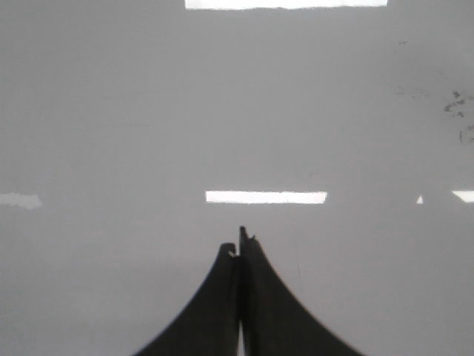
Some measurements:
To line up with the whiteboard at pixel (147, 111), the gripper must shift left.
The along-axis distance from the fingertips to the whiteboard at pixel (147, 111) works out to 28.9 centimeters.
